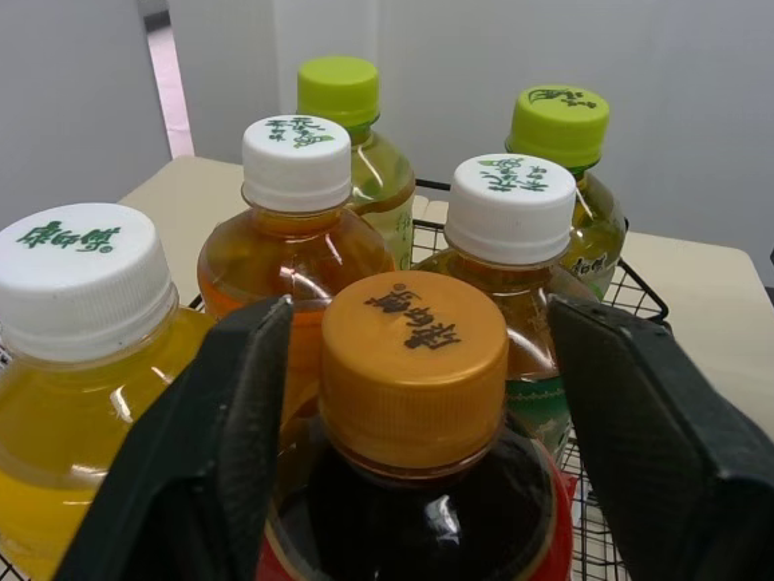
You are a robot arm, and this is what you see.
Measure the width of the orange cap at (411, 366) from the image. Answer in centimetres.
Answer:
2.8 cm
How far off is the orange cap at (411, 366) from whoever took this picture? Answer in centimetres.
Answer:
7.4 cm
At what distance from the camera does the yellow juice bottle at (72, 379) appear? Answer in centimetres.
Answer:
10.3 cm
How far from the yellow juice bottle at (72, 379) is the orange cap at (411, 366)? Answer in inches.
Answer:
2.8 in
